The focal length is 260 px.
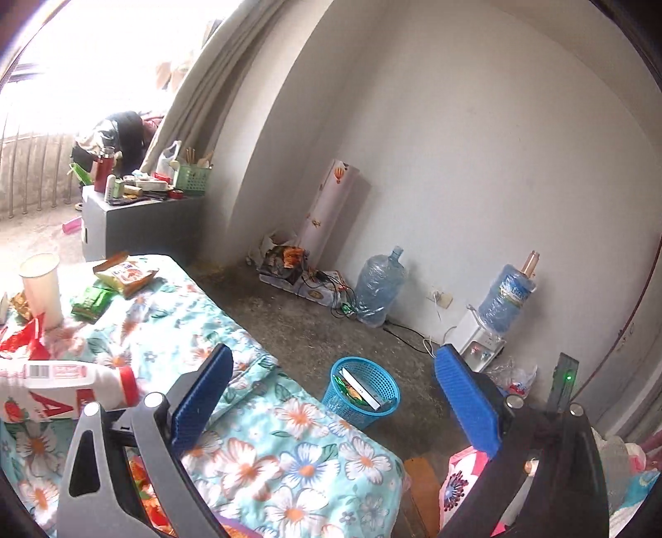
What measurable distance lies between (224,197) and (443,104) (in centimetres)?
145.7

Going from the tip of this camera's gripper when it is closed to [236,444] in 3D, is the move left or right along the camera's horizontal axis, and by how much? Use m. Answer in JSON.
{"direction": "left", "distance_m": 0.102}

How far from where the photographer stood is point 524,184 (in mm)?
1209

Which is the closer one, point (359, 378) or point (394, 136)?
point (359, 378)

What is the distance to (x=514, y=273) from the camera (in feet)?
3.89

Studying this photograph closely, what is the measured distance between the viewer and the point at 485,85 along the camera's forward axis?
3.576 feet

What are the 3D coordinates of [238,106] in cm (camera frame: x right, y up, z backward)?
(-48.4, 89.6, -104.3)

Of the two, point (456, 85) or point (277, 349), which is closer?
point (277, 349)

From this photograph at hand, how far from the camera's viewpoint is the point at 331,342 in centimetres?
124.6

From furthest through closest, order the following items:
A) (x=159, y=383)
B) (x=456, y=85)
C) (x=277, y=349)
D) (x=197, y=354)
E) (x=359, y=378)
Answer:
(x=456, y=85) > (x=277, y=349) > (x=359, y=378) > (x=197, y=354) > (x=159, y=383)

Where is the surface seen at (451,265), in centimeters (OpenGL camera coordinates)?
(77.2, 8.1, -151.0)

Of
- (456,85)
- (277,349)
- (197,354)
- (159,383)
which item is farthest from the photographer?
(456,85)

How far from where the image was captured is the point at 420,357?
1437 mm

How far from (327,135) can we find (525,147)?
1364 millimetres

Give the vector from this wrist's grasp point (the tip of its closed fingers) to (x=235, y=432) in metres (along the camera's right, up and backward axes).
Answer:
(-0.105, -0.136, -0.098)

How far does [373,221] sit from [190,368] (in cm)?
148.8

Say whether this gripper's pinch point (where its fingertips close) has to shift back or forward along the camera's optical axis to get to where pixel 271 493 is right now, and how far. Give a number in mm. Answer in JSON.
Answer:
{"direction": "forward", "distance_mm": 52}

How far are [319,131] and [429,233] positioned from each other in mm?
991

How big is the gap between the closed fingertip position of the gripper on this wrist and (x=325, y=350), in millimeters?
1085

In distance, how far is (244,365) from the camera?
1.006ft

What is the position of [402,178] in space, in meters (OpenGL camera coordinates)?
(0.449, 0.627, -1.466)

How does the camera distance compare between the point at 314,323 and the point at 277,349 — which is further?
the point at 314,323

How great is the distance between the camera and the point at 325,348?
1.18 m

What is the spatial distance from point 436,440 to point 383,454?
87.7cm

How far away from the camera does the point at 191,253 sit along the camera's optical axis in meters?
1.21

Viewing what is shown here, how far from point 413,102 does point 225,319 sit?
1.66 meters

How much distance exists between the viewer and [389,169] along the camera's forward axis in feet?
4.84
